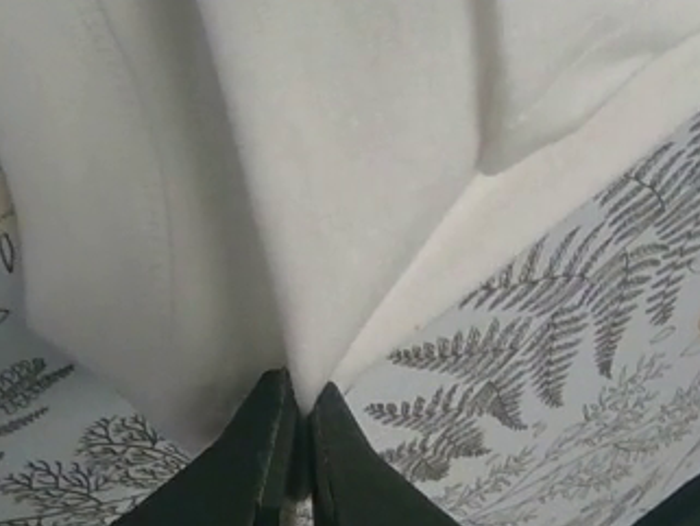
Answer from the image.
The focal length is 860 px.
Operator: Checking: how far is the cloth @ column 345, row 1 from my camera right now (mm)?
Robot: 126 mm
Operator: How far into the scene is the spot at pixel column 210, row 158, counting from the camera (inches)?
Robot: 5.2 in
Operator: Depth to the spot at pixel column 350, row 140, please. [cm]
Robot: 13.8 cm
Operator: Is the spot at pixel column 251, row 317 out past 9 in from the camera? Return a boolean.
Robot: false
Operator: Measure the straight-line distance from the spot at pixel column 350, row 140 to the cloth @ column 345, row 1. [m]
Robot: 0.022 m
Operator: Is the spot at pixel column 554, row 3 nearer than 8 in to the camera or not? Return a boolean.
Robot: true
